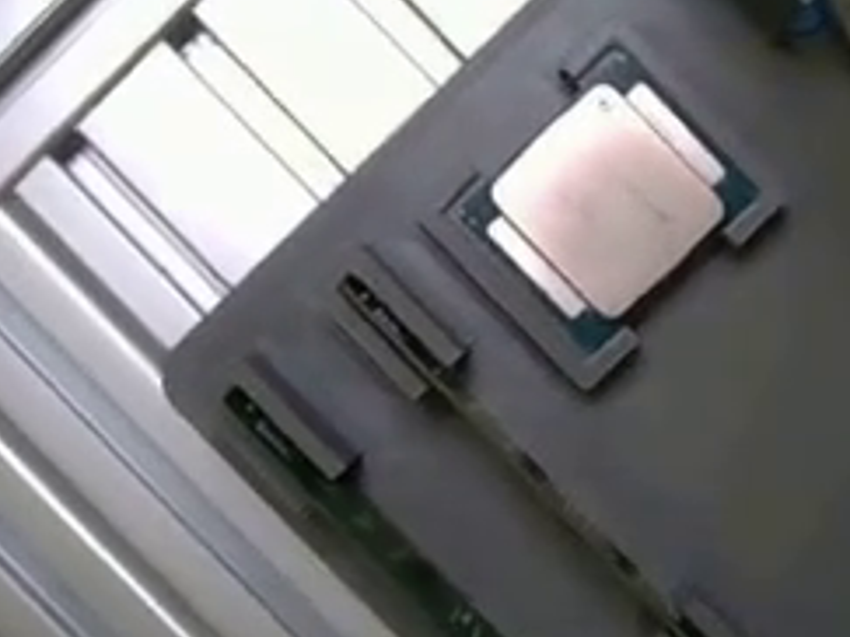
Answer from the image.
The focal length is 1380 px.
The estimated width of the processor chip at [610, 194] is 43 mm.
